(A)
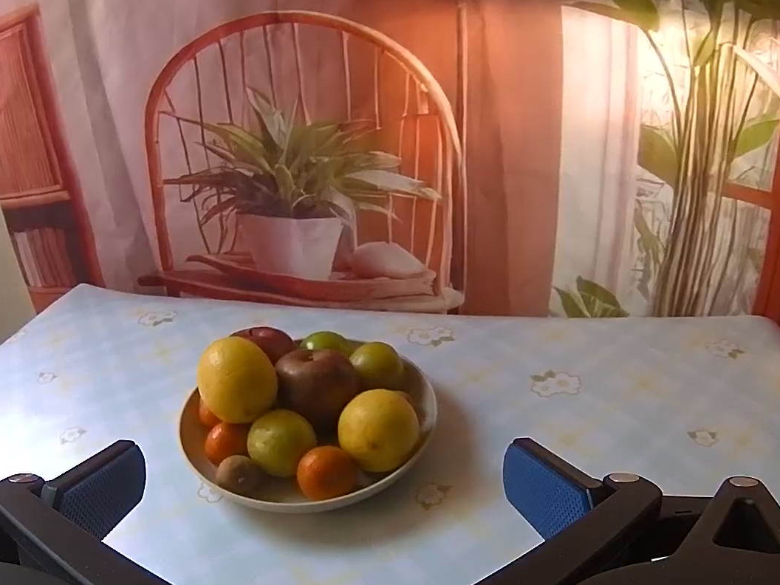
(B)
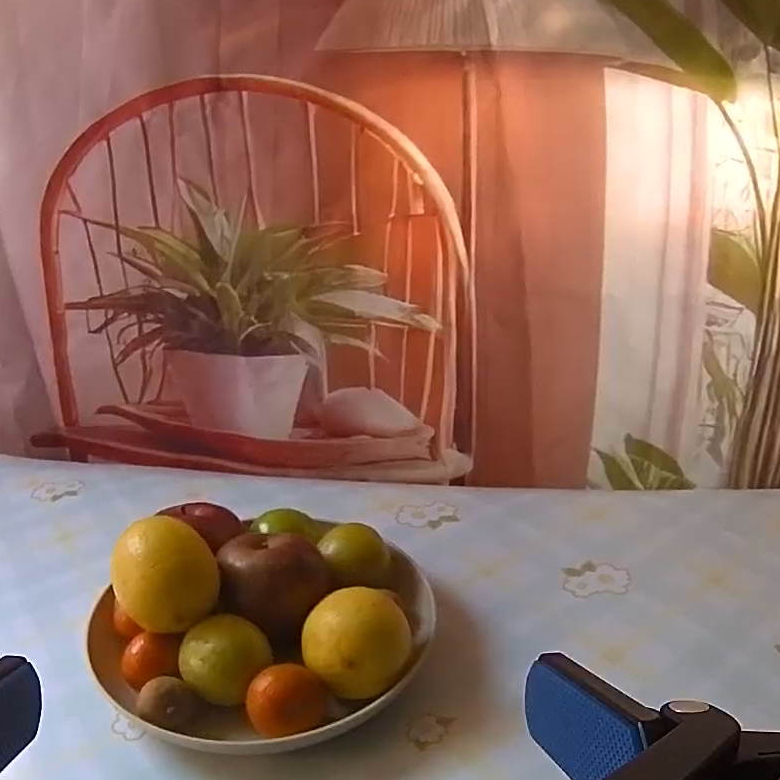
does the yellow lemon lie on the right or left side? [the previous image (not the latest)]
left
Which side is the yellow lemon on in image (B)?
left
